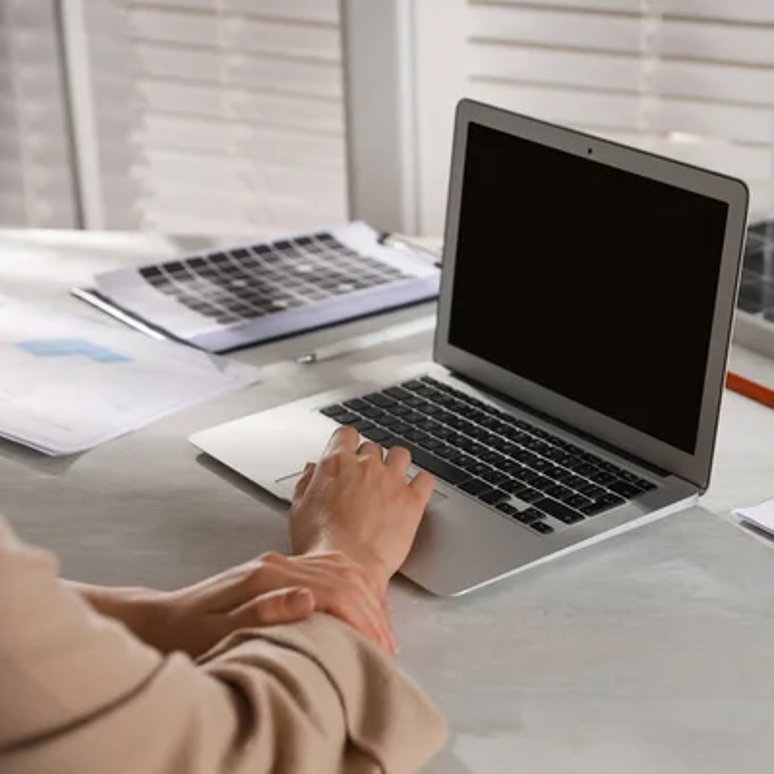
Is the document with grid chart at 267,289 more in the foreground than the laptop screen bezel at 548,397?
Nope
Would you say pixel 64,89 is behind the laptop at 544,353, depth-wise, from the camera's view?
Yep
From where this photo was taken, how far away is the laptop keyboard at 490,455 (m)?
Approximately 1.703 meters.
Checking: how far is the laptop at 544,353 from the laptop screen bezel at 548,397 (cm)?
It comes to 3.4 centimeters.
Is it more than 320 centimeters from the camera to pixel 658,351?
Nope
